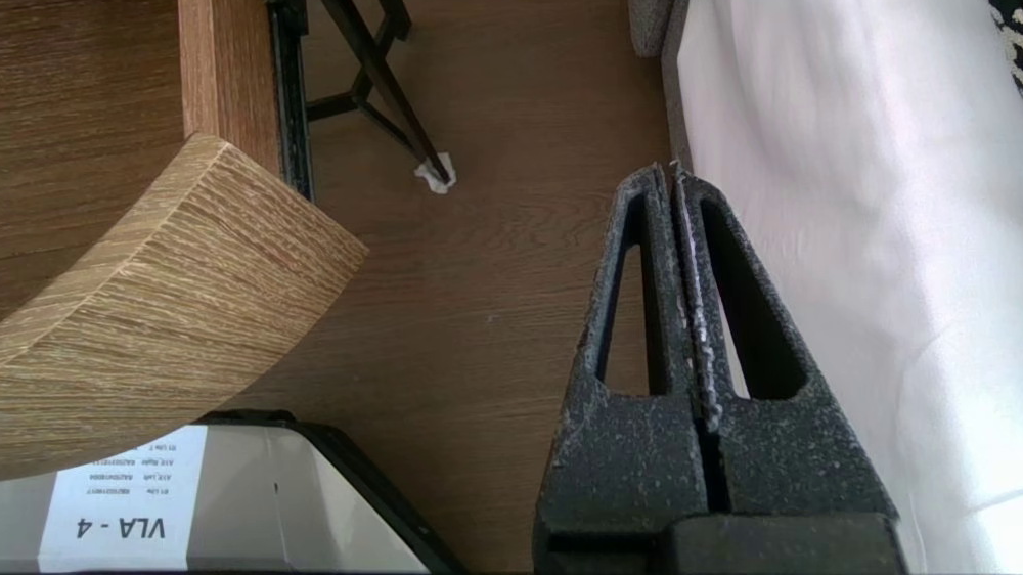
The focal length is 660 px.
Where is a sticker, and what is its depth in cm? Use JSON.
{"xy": [120, 517], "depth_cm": 45.9}
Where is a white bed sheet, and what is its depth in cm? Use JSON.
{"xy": [865, 136], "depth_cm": 23.5}
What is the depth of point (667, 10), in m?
0.63
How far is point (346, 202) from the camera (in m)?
0.79
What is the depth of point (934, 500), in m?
0.20
